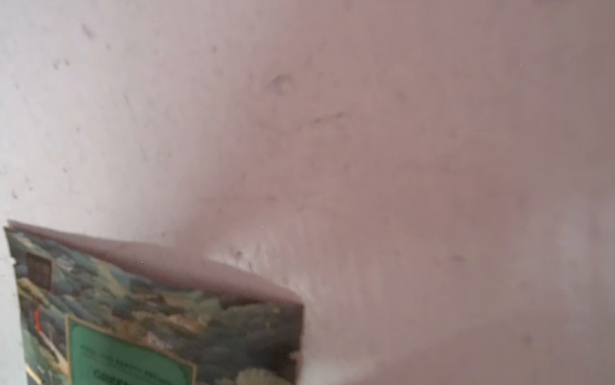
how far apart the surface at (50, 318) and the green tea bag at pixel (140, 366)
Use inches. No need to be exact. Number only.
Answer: 1
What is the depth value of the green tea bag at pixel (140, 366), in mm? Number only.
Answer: 92
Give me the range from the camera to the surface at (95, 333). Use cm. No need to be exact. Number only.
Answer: 9
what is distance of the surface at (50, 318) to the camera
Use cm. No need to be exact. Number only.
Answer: 9
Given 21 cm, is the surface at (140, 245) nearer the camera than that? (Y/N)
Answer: Y.
